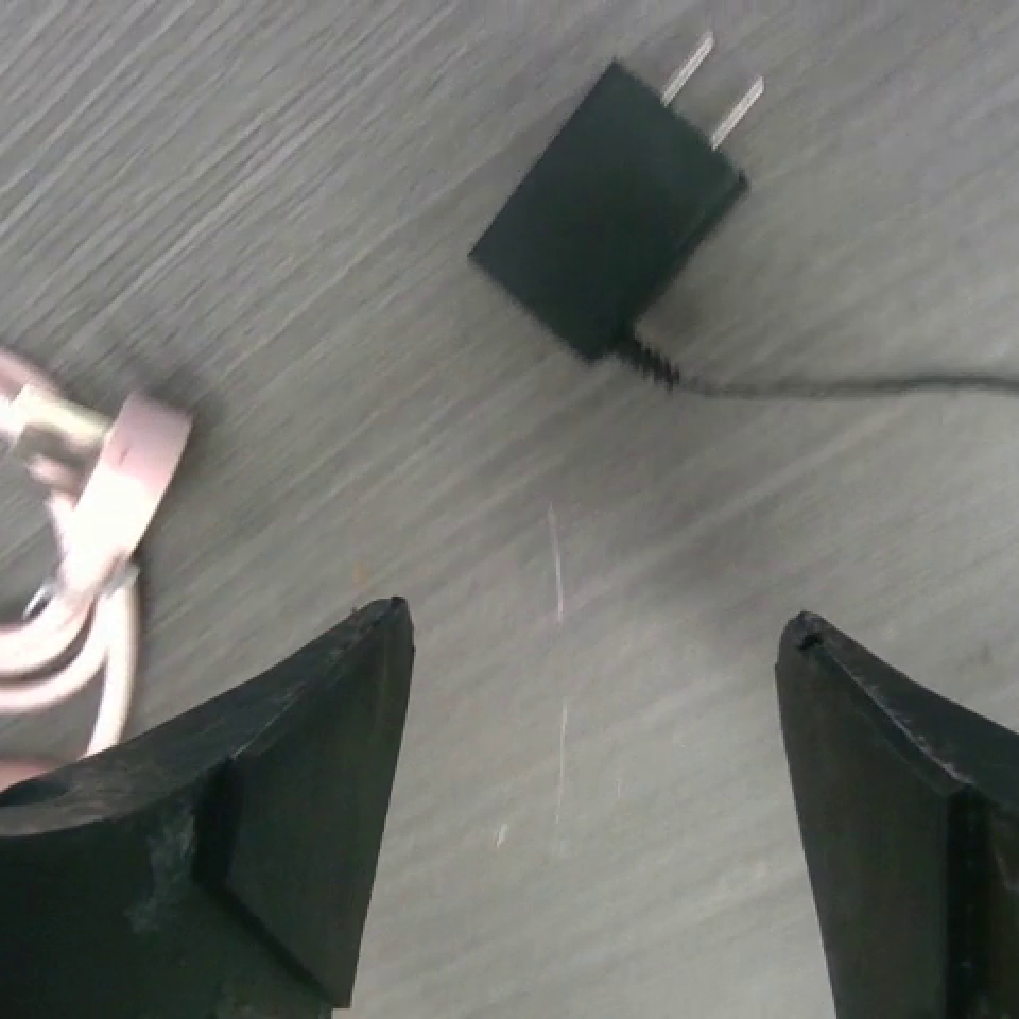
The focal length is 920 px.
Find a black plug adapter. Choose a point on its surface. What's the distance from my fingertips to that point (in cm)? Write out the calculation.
Where the fingertips would meet: at (590, 632), depth: about 14.9 cm
Black plug adapter: at (629, 190), depth: about 17.7 cm
Forward = object depth - fingertip depth = 17.7 - 14.9 = 2.8 cm
Right of the fingertips: about 0.7 cm
Down from the fingertips: about -8.2 cm
Distance = sqrt(forward^2 + right^2 + down^2) = sqrt(2.8^2 + 0.7^2 + (-8.2)^2) = 8.7 cm
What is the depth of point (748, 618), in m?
0.22
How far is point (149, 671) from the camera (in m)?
0.26
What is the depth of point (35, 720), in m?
0.27
